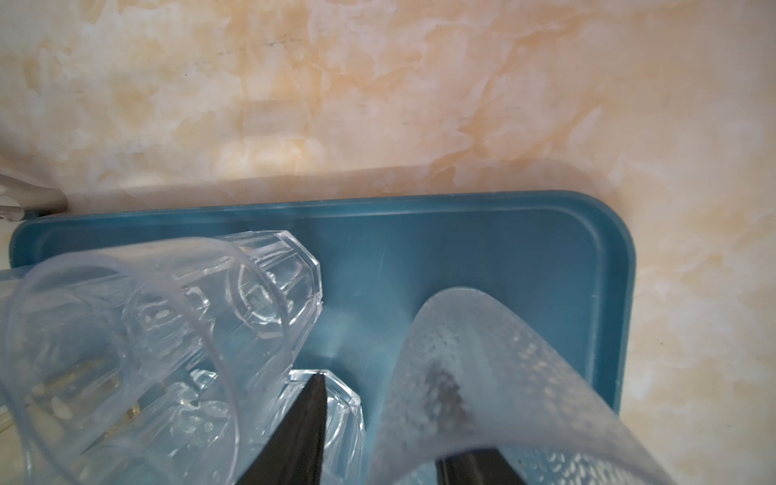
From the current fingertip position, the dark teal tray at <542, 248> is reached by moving 3.2 inches to the right, 0.8 inches up and 2.2 inches forward.
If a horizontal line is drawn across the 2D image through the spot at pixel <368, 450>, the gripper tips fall above it.
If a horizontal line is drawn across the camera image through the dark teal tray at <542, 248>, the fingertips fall below it.
